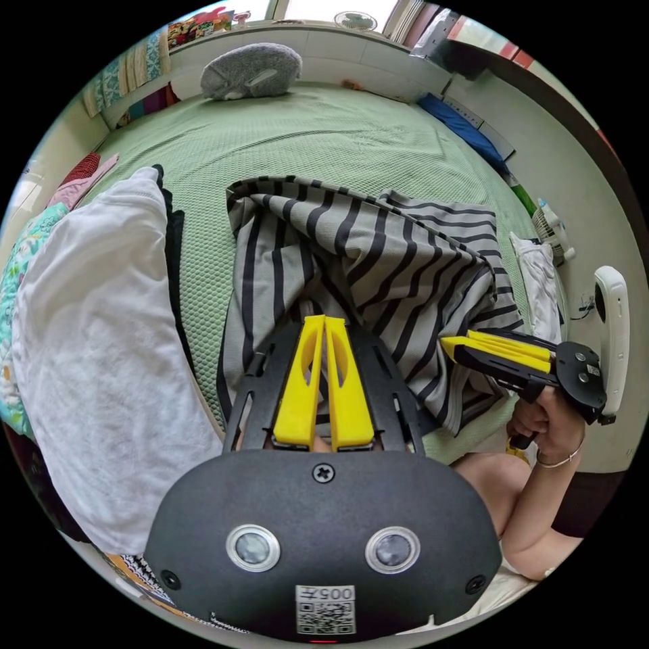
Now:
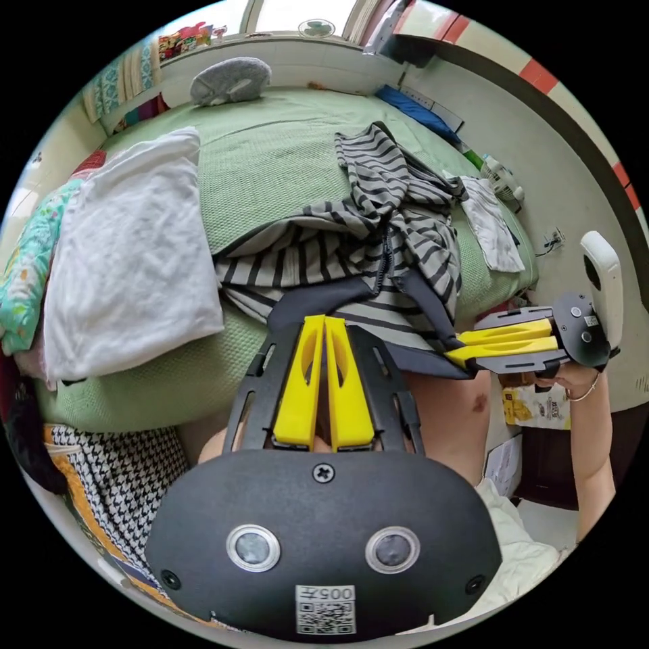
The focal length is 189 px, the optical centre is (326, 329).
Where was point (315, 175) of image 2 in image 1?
hidden
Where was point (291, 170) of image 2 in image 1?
hidden
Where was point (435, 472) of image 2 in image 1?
on the gripper
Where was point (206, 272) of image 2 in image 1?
hidden
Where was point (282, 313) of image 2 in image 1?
hidden
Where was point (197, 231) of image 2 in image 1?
[202, 441]
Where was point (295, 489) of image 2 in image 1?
on the gripper
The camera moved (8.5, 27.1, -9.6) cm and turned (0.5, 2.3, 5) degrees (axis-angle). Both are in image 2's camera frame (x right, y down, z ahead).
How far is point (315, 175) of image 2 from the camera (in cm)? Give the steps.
Match in image 1: hidden, so can't triangulate
Depth ~ 39.3 cm
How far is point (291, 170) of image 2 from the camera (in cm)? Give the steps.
Match in image 1: hidden, so can't triangulate
Depth ~ 38.6 cm
